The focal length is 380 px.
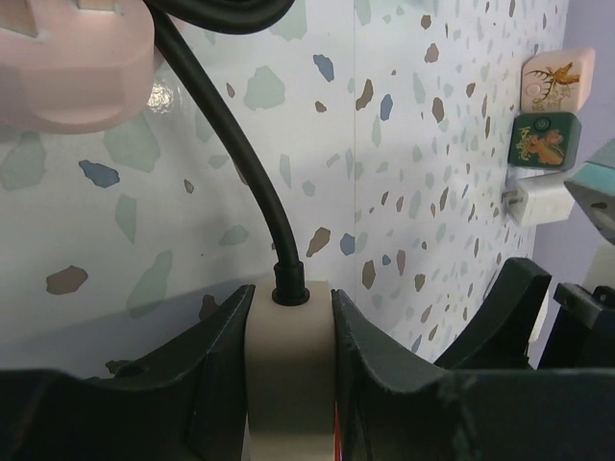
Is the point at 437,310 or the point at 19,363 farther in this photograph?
the point at 437,310

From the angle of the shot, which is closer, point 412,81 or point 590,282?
point 590,282

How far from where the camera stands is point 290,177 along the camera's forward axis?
166mm

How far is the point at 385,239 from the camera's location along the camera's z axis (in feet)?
0.78

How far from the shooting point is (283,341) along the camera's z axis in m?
0.11

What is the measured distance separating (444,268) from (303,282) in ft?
0.75

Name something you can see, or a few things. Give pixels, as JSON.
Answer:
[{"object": "black cord", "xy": [248, 163]}]

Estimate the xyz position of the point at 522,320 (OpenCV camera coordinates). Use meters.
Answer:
(0.094, 0.039, 0.167)

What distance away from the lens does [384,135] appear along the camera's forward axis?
0.22 meters

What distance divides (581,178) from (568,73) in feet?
1.05

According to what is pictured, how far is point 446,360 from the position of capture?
18.1 centimetres

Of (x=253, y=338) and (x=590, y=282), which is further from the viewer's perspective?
(x=590, y=282)

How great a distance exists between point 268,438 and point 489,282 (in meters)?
0.40

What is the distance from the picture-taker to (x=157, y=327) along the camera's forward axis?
5.09 inches

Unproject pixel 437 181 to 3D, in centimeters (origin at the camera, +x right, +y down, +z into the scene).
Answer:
(9.4, -3.9, 28.4)

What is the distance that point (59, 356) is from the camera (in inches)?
4.22

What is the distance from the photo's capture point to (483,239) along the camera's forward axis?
397 mm

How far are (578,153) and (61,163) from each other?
68.2 cm
